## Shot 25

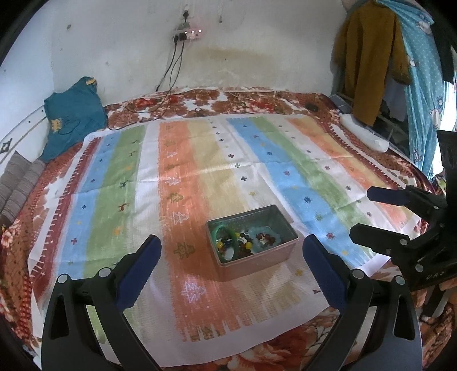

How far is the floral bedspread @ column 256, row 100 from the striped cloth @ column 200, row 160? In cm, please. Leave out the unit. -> 67.4
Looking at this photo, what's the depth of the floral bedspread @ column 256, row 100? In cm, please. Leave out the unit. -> 96.7
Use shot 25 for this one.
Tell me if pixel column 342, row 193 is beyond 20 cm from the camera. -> yes
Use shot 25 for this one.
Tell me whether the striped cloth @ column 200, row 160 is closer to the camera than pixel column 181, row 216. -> no
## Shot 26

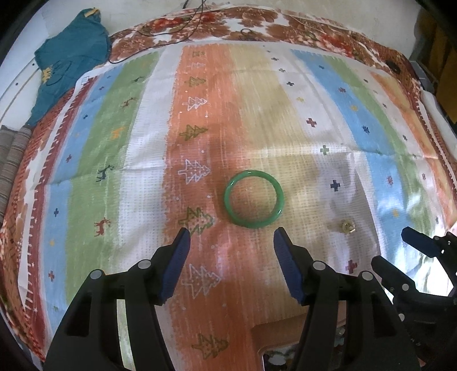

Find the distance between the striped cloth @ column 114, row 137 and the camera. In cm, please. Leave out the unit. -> 24.3
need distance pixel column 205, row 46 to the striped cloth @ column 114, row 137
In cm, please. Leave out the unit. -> 35.1
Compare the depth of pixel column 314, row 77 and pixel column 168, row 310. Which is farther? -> pixel column 314, row 77
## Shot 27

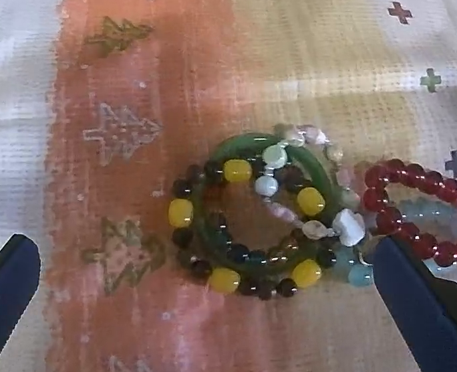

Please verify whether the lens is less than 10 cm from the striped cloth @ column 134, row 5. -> no
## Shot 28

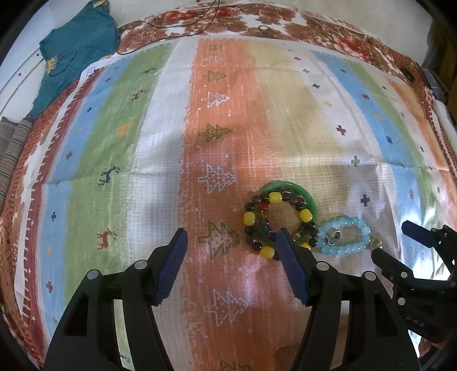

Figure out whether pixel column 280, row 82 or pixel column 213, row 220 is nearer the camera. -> pixel column 213, row 220
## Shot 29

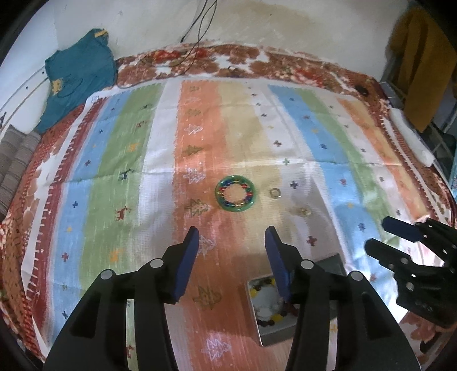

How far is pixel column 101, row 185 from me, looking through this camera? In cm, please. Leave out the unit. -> 28.7
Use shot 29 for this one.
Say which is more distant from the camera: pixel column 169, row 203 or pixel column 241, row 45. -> pixel column 241, row 45
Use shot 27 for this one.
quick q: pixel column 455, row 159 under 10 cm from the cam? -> no
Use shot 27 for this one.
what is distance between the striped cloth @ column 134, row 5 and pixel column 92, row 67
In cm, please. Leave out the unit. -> 5.3
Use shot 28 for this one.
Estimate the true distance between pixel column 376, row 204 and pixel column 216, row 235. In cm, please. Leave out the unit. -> 21.4
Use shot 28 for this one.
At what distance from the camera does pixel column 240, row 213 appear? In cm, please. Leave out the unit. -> 18.1
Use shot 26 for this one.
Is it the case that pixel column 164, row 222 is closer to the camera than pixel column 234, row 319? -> no
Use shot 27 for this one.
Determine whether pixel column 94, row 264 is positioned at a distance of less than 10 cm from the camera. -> no
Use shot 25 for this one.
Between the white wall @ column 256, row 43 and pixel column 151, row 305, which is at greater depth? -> white wall @ column 256, row 43
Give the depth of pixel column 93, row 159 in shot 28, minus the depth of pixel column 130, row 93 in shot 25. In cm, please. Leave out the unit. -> -65.0
